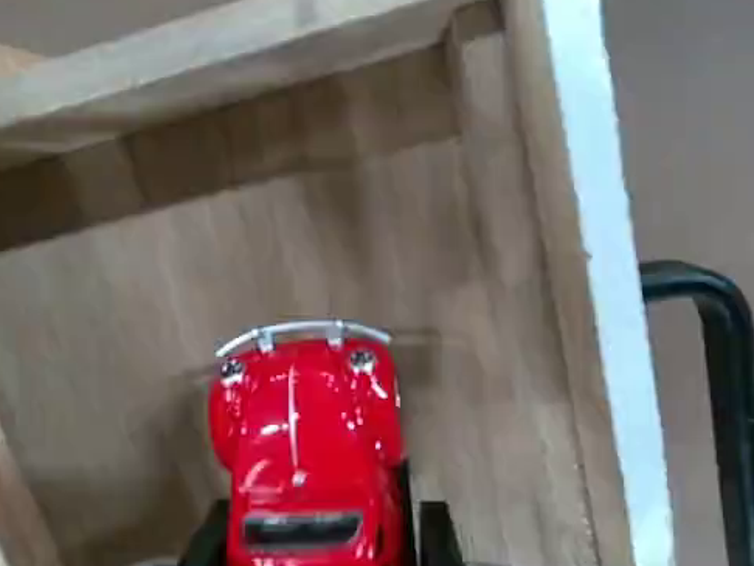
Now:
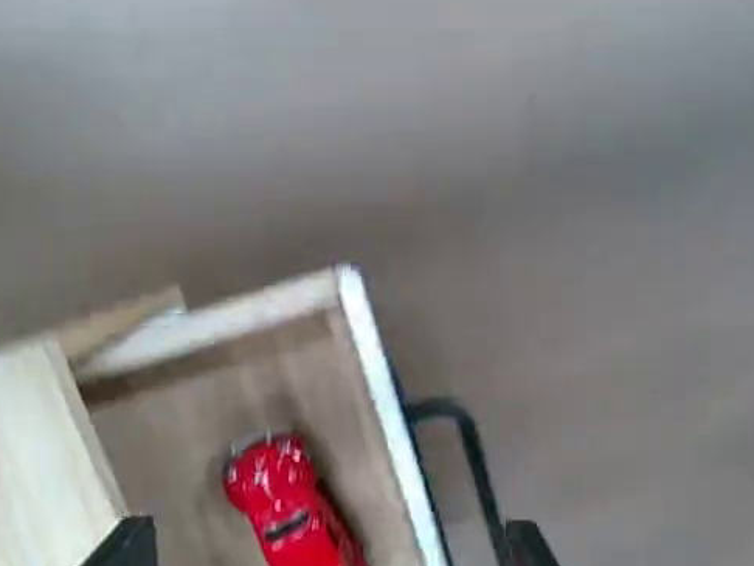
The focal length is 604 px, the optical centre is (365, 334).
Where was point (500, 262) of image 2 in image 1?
[742, 50]
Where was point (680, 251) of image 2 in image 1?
out of view
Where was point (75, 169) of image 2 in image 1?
out of view
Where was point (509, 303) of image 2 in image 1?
[746, 125]
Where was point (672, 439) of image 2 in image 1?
out of view
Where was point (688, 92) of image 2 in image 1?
out of view
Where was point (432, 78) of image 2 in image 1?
out of view
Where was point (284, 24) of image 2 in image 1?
out of view
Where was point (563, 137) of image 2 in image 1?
out of view
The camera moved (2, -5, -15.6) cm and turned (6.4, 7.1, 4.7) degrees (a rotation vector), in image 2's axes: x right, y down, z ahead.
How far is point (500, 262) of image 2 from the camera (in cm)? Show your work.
Match in image 1: (742, 50)
Lens distortion: small
Without the rotation = (742, 50) rotated by (-6.4, -7.1, -4.7) degrees = (612, 120)
Shift in y = 120 - 262 = -142 px
Pixels from centre = 120 - 334 = -214 px
Depth = (focal length * move down - pixels from centre * move ahead) / shift = (604 * (-5) - (-214) * (-15.6)) / (-142) = (-3020 - 3338.4) / (-142) = -6358.4 / (-142) = 44.8 cm
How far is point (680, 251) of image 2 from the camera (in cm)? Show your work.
Match in image 1: out of view, so can't triangulate
Depth by eye ≈ 44.7 cm
